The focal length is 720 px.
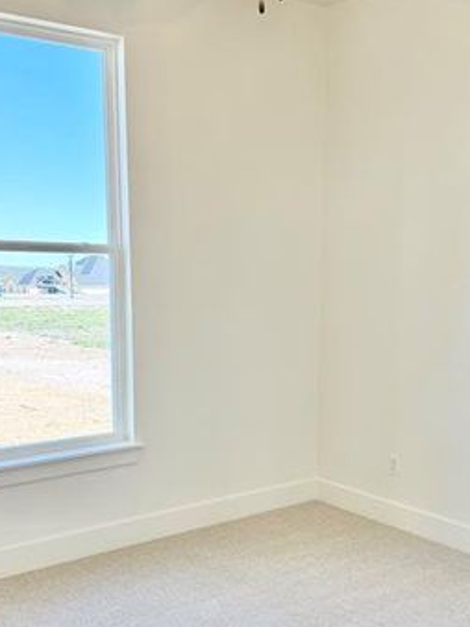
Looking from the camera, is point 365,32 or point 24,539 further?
point 365,32

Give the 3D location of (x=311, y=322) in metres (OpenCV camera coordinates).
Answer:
(0.47, 0.06, 4.38)

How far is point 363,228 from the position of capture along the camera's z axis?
4.14 meters

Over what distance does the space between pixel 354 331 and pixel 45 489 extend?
1932mm

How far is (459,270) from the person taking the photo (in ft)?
11.9

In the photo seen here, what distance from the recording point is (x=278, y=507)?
167 inches

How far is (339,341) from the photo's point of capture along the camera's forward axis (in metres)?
4.29

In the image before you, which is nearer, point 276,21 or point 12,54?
point 12,54

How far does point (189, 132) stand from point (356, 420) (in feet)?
6.13

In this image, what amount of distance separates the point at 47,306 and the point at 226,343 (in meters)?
1.02

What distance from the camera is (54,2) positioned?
3404mm

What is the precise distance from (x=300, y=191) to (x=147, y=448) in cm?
174

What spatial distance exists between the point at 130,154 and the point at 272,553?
2.11m

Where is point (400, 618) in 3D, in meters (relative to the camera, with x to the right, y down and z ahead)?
(0.67, 1.24, 2.83)

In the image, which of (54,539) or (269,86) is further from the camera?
(269,86)

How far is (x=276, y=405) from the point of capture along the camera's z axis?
4244 mm

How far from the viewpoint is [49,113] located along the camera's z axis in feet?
11.4

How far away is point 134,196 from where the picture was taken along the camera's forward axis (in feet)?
12.0

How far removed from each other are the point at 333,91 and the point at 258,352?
159 centimetres

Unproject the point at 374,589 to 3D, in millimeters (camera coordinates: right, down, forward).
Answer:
(622, 1226, 3109)

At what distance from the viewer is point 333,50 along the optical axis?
4.30 meters
